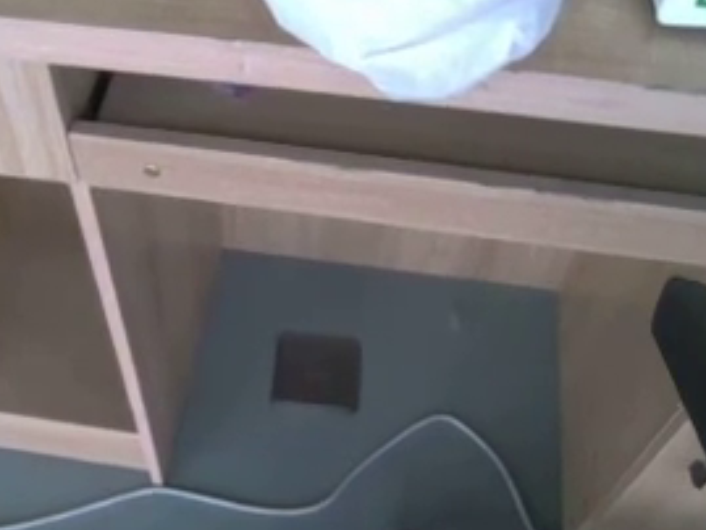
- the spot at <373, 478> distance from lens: 41.8 inches
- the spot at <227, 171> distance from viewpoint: 22.4 inches
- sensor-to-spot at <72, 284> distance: 41.1 inches
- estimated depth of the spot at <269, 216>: 47.3 inches
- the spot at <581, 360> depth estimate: 42.4 inches
